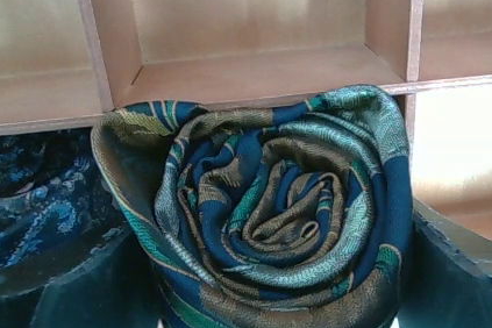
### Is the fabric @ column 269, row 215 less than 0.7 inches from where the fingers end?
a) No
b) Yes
a

